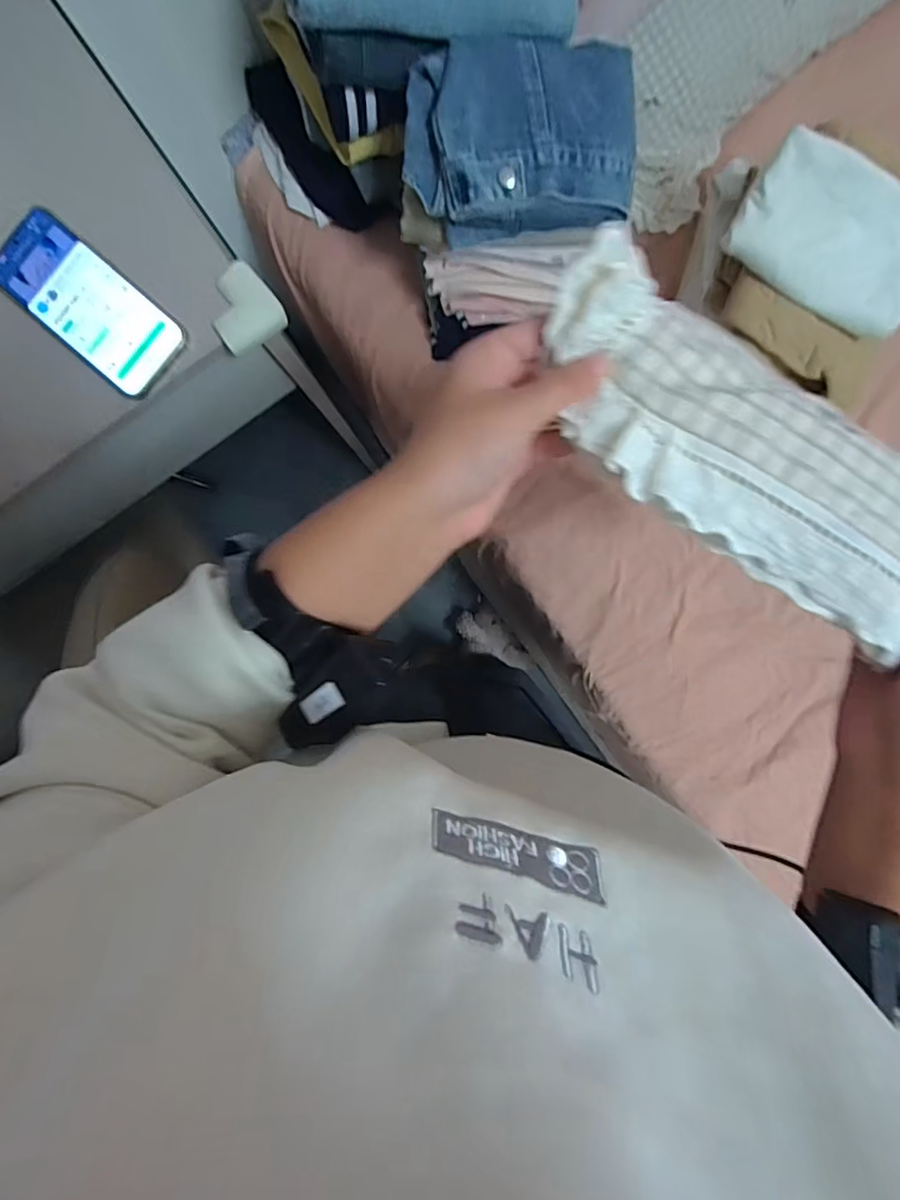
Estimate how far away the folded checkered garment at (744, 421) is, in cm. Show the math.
Edges: (549, 311), (899, 604)
Actual span ≈ 21.9 cm
Span in the image = √((899 - 549)² + (604 - 311)²) = 456 px
Focal length ≈ 560 px
Depth = focal length × actual span / span in the image = 560 × 21.9 / 456 = 26.9 cm
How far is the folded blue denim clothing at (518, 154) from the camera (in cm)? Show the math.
Edges: (404, 141), (636, 141)
Actual span ≈ 23.7 cm
Span in the image = 636 - 404 = 232 px
Depth = focal length × actual span / span in the image = 560 × 23.7 / 232 = 57.2 cm
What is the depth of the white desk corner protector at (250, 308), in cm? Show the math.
Edges: (229, 263), (278, 335)
Actual span ≈ 7.5 cm
Span in the image = √((278 - 229)² + (335 - 263)²) = 87 px
Depth = focal length × actual span / span in the image = 560 × 7.5 / 87 = 48.3 cm
